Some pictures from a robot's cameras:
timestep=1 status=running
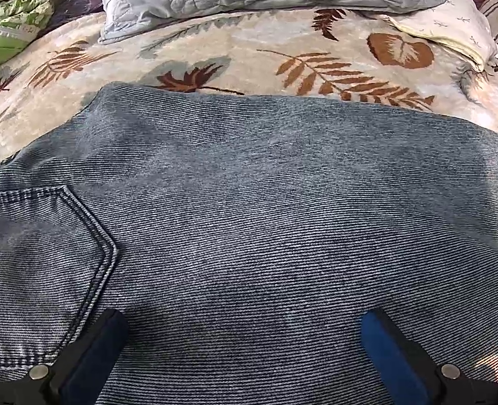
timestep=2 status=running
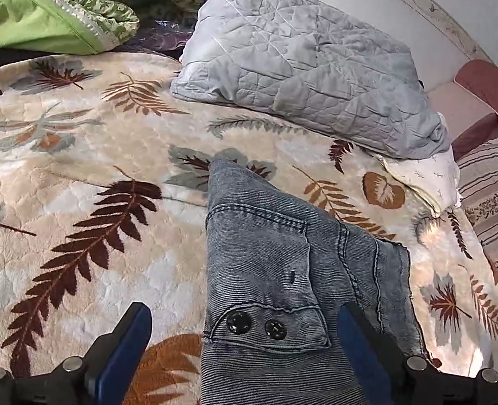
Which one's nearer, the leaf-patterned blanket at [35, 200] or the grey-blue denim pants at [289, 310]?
grey-blue denim pants
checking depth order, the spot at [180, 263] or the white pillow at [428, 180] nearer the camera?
spot at [180, 263]
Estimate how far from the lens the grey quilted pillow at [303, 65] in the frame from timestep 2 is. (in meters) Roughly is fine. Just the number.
0.50
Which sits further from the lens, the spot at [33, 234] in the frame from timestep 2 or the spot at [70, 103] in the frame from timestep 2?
spot at [70, 103] in the frame from timestep 2
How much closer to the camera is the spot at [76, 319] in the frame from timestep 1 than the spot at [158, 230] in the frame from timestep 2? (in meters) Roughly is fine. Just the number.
0.15
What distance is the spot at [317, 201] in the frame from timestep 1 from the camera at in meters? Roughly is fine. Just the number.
0.13
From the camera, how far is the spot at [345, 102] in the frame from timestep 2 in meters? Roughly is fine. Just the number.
0.53
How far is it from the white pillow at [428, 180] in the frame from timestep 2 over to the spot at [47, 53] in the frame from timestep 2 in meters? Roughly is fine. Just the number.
0.85
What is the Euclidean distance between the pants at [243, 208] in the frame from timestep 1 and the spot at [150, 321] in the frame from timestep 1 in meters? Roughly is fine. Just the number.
0.06
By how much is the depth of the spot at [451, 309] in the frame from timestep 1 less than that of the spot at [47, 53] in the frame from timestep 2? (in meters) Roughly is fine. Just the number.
0.29
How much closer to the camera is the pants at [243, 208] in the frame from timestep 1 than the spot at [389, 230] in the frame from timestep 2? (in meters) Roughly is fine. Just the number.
0.29
